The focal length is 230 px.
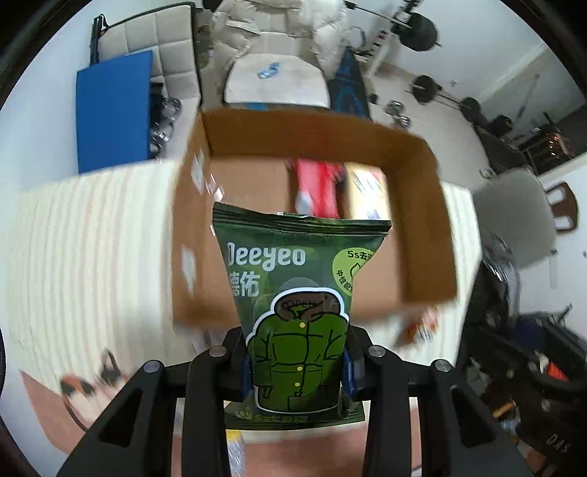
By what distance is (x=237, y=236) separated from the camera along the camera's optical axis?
86 millimetres

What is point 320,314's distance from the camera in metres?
0.08

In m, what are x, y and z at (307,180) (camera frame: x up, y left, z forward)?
(0.105, -0.019, 0.319)

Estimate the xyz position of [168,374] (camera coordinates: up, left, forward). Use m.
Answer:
(-0.048, 0.049, 0.068)

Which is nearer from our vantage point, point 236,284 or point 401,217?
point 236,284

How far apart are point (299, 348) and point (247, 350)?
2.2 cm

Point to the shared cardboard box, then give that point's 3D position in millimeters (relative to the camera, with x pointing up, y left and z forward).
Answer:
(422, 206), at (70, -195, 298)

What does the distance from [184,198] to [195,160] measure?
0.06 m

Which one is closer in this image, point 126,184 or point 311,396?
point 311,396

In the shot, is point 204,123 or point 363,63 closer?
point 204,123

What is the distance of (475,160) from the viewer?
152.9cm

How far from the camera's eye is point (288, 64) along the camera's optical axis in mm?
765

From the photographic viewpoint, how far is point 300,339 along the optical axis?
0.08m

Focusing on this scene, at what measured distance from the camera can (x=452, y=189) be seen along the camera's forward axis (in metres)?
0.44

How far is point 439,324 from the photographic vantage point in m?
0.38

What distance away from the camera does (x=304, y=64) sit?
0.78 metres

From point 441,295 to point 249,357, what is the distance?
279 mm

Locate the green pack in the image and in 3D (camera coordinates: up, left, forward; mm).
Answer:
(294, 305), at (-21, 0, 85)

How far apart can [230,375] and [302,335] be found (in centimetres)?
3.2
